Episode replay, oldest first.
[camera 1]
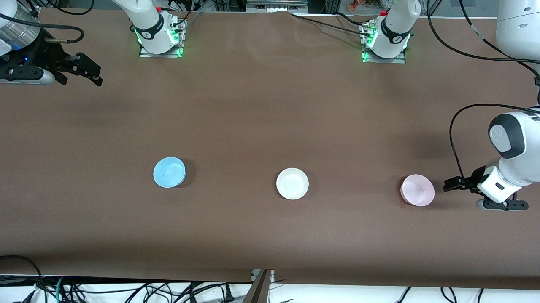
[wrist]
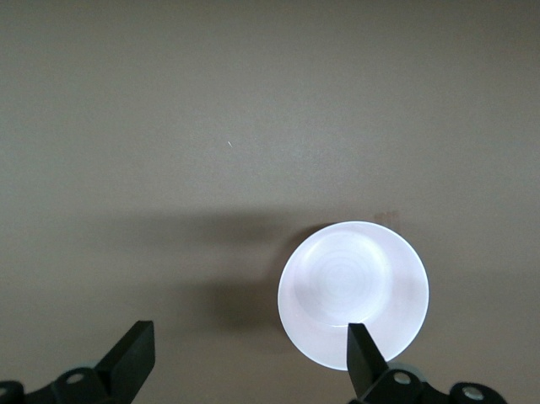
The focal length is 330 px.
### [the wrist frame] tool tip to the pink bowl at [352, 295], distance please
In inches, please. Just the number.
6.3

